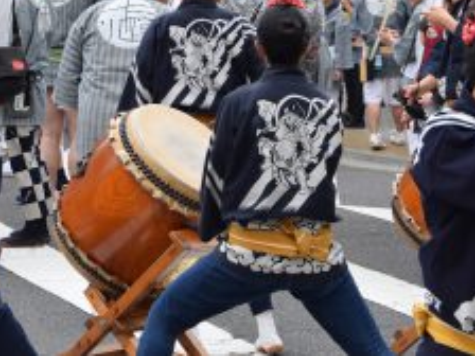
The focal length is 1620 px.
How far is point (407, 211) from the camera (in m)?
6.617
